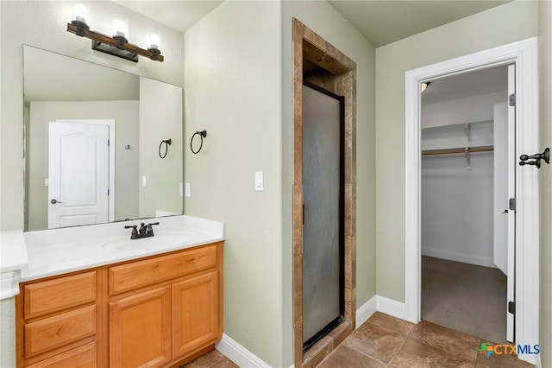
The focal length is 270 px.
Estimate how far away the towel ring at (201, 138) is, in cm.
219.0
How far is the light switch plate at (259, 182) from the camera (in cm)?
172.7
